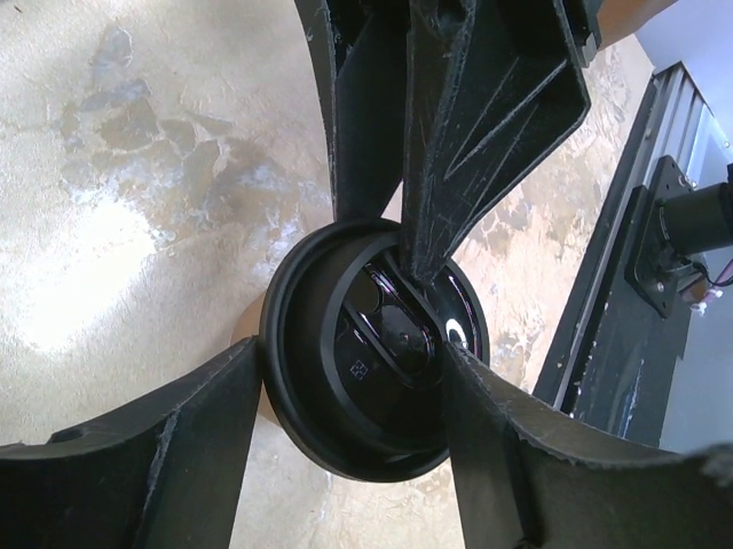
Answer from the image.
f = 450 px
**how much farther is the surface at 638,328 compared to the surface at 338,455
(in mm) No need to be exact. Return JSON.**
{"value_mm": 284}

**Tell me the distance between the camera and the surface at 384,77. (in mm) No need to be exact. Return JSON.**
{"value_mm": 157}

**How far back from the lens is the surface at 299,443? (in mm) No need to be exact. Return JSON.**
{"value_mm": 128}

**The surface at 202,341 — depth? (in mm) No need to be exact. Return JSON.**
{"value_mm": 209}

**What is the depth value of the surface at 616,157? (in mm) No need to be exact. Return JSON.**
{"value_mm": 471}

**What's the as-the-crow-flies distance from the surface at 384,77 to the surface at 202,341? (in mm) No need to be exact. Return JSON.**
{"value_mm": 141}

**Find the depth of the surface at 37,257. (in mm) No need to be exact. Return JSON.**
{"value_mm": 180}

**The surface at 299,443 is how far from the surface at 638,328? (in mm) No need to be exact. Return JSON.**
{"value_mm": 392}

